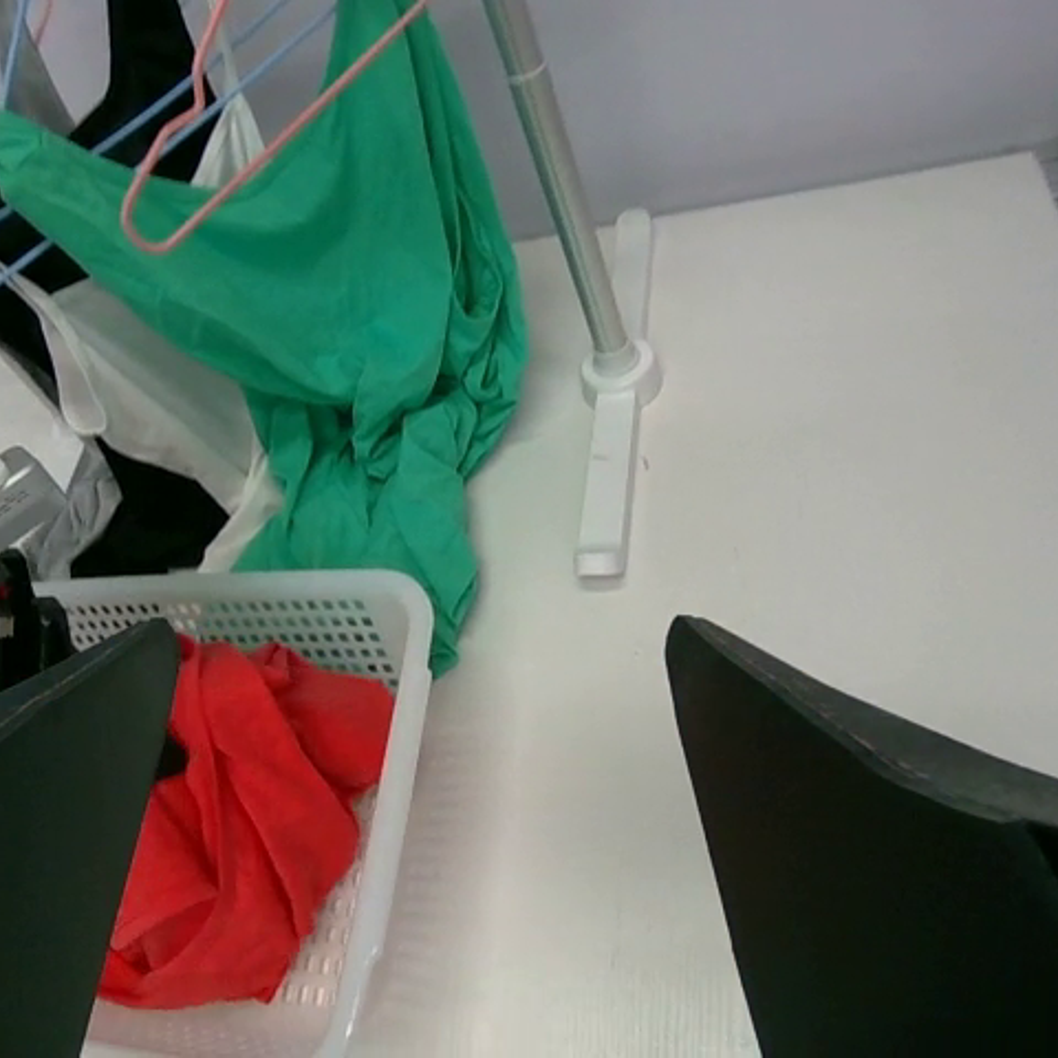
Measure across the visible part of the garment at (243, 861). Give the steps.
True size ≈ 18.9 cm
Endpoints: (210, 1002), (294, 655)
Apparent size = sqrt((294 - 210)^2 + (1002 - 655)^2) = 357 px
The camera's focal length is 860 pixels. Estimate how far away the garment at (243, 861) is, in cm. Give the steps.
Distance = focal length * true size / apparent size = 860 * 18.9 / 357 = 45.5 cm
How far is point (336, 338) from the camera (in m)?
0.60
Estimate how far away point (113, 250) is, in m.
0.48
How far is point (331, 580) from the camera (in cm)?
50.3
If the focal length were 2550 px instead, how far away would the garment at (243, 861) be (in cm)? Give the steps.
Distance = focal length * true size / apparent size = 2550 * 18.9 / 357 = 135.0 cm
